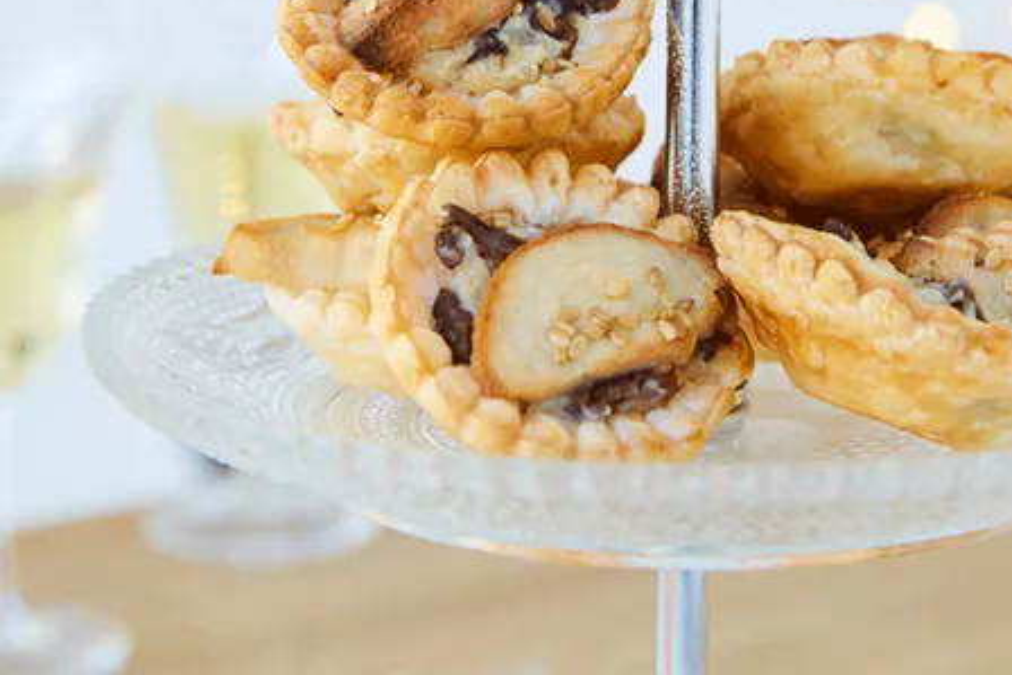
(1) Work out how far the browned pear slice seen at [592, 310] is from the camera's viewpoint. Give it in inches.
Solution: Looks like 17 inches.
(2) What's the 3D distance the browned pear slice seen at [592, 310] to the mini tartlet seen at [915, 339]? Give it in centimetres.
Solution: Looks like 5 centimetres.
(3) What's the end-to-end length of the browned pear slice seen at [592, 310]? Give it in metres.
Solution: I'd guess 0.04 metres.
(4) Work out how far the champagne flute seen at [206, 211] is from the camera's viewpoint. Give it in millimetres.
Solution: Roughly 883 millimetres.
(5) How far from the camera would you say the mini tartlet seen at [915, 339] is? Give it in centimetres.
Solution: I'd estimate 42 centimetres.
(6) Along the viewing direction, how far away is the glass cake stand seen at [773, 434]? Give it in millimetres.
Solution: About 473 millimetres from the camera.
